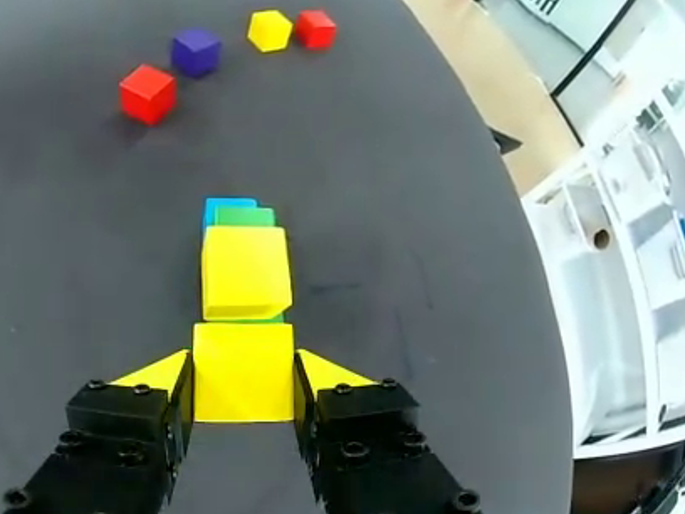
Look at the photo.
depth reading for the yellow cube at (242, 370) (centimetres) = 10.5
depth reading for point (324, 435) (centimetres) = 7.6
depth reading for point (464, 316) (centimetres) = 27.0
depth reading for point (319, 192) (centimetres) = 25.6
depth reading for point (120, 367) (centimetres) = 16.0
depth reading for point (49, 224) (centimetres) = 16.5
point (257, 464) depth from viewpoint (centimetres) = 17.3
